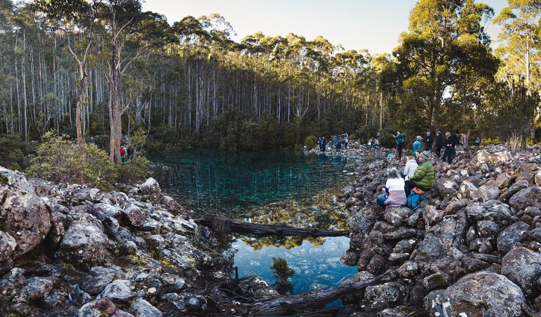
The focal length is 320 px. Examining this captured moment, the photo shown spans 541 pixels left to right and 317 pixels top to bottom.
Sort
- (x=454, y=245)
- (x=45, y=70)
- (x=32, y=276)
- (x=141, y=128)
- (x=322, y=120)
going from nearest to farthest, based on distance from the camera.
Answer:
(x=32, y=276) → (x=454, y=245) → (x=141, y=128) → (x=45, y=70) → (x=322, y=120)

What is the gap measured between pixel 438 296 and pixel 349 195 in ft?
30.7

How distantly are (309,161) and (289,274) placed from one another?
21.9 m

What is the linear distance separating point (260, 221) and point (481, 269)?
21.6 ft

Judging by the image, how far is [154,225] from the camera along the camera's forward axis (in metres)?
6.65

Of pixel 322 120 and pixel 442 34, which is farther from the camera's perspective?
pixel 322 120

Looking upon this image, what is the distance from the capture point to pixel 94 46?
27.2 m

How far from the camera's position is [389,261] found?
613cm

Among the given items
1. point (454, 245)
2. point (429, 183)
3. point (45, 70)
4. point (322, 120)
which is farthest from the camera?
point (322, 120)

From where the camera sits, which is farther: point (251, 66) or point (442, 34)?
point (251, 66)

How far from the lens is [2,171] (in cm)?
382

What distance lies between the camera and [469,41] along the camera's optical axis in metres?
19.2

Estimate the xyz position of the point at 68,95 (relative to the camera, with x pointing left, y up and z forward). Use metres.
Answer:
(25.72, 8.08, 40.60)

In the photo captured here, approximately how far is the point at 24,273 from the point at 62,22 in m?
18.7

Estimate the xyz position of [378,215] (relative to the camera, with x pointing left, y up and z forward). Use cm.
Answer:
(-282, -149, 842)

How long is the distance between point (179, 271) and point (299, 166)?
2022 cm

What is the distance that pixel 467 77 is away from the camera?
1966cm

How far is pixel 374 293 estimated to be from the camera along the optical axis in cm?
484

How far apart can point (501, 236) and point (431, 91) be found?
16.2 m

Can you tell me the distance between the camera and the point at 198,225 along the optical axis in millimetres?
8967

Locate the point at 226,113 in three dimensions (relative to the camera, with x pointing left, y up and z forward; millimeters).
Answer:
(6303, 6545, 46143)

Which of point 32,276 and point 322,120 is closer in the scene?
point 32,276

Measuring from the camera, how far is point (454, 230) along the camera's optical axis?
19.5 feet
